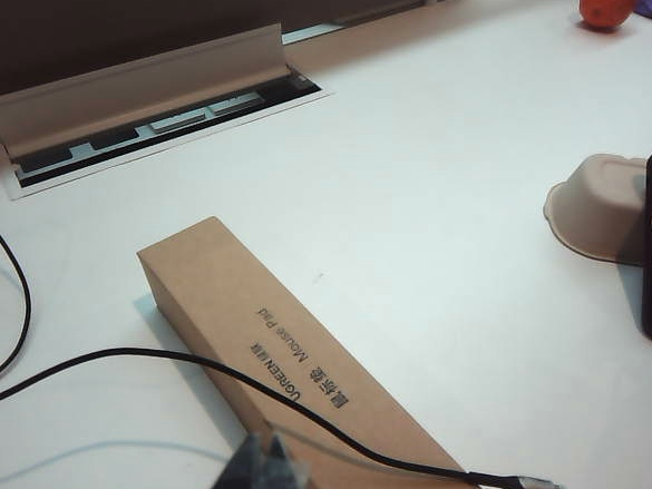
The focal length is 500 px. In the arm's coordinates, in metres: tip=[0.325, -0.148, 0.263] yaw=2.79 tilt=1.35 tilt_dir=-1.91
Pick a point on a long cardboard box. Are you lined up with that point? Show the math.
Long cardboard box: pixel (314, 390)
Going straight down, the gripper lands: below the image
Error right in the image ≈ 0.002 m
Error up in the image ≈ 0.118 m
Image right, in the arm's axes = (cos(yaw), sin(yaw)) = (cos(2.79), sin(2.79)) = (-0.939, 0.344)
Image up, in the arm's axes = (-sin(yaw), cos(yaw)) = (-0.344, -0.939)
Move = error right × image right + error up × image up = 0.002 × (-0.939, 0.344) + 0.118 × (-0.344, -0.939) = (-0.042, -0.110) m
Goal = tip + move = (0.325, -0.148) + (-0.042, -0.110) = (0.283, -0.258) m
Length of the move = √((-0.042)² + (-0.110)²) = 0.118 m
Lined up (within 0.02 m)? 0.118 ≥ 0.02, so no
